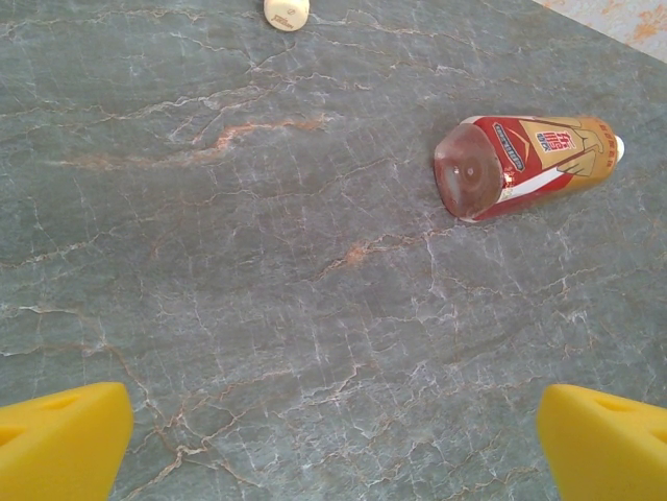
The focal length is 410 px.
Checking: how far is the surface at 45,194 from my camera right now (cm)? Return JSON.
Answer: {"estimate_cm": 21.3}
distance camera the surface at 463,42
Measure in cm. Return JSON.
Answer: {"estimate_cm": 39.4}
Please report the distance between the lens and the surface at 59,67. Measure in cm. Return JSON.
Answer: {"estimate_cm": 23.6}
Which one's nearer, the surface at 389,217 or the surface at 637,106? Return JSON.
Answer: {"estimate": "surface at 389,217"}
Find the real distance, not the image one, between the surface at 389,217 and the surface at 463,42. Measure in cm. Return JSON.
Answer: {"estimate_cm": 22.1}
